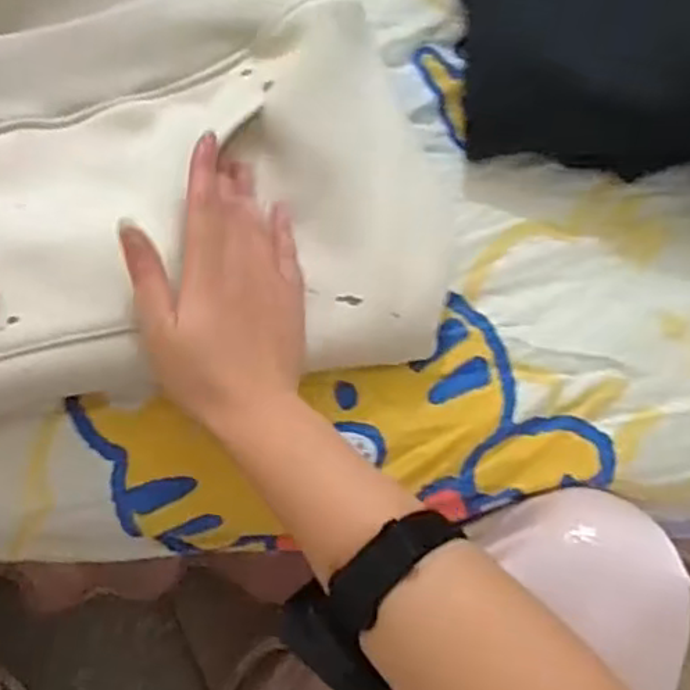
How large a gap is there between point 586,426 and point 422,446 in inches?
3.94

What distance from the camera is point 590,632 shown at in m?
0.478

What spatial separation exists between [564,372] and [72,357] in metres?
0.293

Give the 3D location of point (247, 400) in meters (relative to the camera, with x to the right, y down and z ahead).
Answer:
(-0.048, 0.028, 0.390)

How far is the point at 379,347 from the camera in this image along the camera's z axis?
481 millimetres

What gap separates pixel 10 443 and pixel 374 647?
0.249 metres

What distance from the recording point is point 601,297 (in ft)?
1.801

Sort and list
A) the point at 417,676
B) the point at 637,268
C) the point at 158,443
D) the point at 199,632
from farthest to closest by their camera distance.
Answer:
1. the point at 199,632
2. the point at 637,268
3. the point at 158,443
4. the point at 417,676

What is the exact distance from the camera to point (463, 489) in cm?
50.9

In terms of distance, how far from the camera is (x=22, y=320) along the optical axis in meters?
0.418

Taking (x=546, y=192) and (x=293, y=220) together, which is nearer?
(x=293, y=220)

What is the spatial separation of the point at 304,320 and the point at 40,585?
358 millimetres

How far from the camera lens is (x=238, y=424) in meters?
0.383

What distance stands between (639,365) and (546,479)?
3.58 inches

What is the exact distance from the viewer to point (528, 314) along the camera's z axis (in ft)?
1.751

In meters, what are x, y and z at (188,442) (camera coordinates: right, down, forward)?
(-0.092, 0.058, 0.464)

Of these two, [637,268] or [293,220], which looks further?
[637,268]

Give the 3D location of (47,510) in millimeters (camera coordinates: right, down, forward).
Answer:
(-174, 97, 453)

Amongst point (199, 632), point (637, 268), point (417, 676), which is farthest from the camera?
point (199, 632)

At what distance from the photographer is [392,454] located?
0.495 meters

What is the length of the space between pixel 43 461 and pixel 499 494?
27.1cm

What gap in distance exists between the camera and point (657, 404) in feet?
1.766
